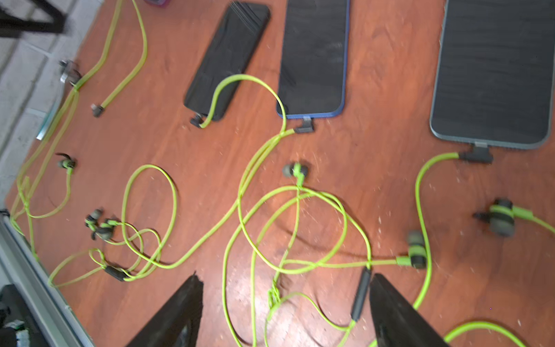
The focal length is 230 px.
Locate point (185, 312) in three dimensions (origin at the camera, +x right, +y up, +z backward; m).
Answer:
(-0.028, -0.039, -0.075)

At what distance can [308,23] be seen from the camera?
0.785 feet

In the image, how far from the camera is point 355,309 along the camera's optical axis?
181mm

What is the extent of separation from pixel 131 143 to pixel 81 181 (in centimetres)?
11.1

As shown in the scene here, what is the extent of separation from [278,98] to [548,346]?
25.3 cm

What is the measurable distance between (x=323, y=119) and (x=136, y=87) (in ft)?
0.970

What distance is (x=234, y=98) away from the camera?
0.270 metres

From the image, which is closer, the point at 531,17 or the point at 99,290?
the point at 531,17

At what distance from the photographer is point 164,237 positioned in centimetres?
27.8

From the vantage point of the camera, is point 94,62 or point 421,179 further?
point 94,62

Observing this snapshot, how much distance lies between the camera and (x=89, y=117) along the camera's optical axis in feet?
1.280

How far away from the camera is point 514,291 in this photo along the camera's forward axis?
0.148 meters

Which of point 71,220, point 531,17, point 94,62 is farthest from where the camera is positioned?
point 94,62

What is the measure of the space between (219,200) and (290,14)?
208 millimetres

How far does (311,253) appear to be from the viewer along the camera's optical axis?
205 mm

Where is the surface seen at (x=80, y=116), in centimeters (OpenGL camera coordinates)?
(-33.0, 9.0, -40.1)

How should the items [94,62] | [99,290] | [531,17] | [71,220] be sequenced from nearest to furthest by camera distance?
1. [531,17]
2. [99,290]
3. [71,220]
4. [94,62]

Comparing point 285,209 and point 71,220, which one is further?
point 71,220

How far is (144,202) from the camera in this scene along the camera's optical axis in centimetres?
30.1

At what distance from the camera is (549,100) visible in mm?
151

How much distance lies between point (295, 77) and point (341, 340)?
220mm

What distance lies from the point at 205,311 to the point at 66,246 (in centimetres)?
38.8

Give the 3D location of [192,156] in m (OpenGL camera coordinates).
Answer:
(-0.100, 0.020, -0.281)
